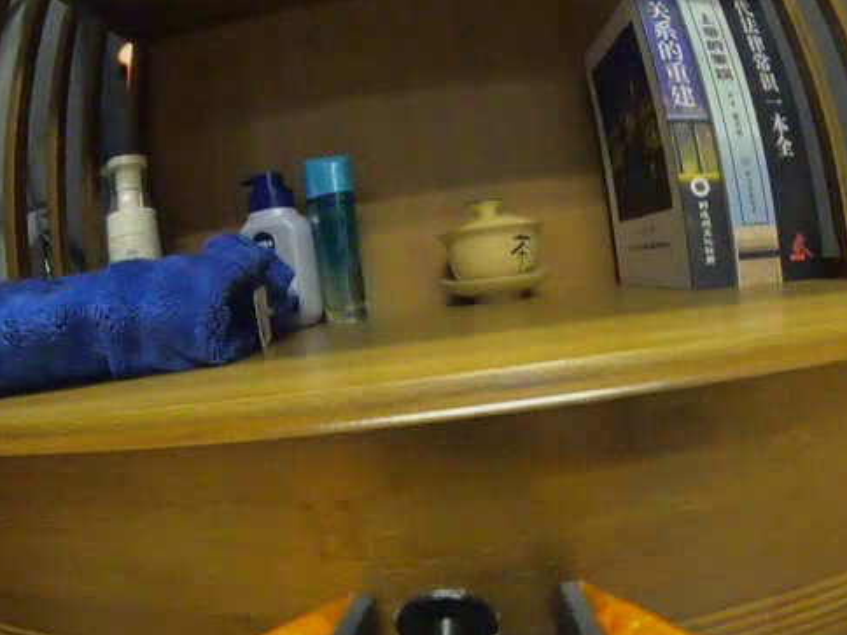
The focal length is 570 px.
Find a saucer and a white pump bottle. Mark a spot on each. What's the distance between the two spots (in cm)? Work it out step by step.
Saucer: at (494, 286), depth: about 42.3 cm
White pump bottle: at (130, 210), depth: about 39.9 cm
Offset in the image plane: about 30.9 cm
Depth offset = 42.3 - 39.9 = 2.4 cm
Straight-line distance = sqrt(offset in the image plane^2 + depth offset^2) = sqrt(30.9^2 + 2.4^2) = 31.0 cm
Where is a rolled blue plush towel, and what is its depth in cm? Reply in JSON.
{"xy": [114, 320], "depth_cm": 22.1}
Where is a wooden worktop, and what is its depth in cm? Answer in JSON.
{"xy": [552, 373], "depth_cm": 15.0}
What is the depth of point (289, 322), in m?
0.391
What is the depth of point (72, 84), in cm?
33.6
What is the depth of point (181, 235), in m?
0.495
